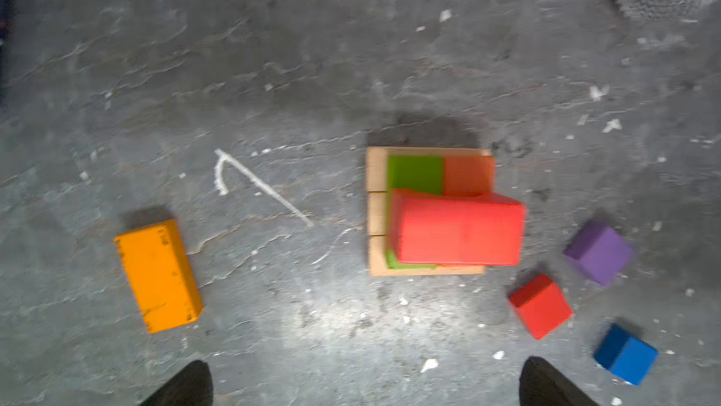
(1) What's the red block at pixel (542, 308)'s width? (Unit: centimeters) Number only.
Solution: 3.2
(2) how far away is the green block at pixel (413, 172) from the camera in this shot
(Unit: centimeters) Number only.
Solution: 17.4
(3) Does the red block at pixel (542, 308) or the orange block at pixel (151, 248) sit farther from the camera?
Solution: red block
(4) Give the true size of the orange block at pixel (151, 248) along its longest axis. (Unit: centimeters) Number only.
Solution: 5.8
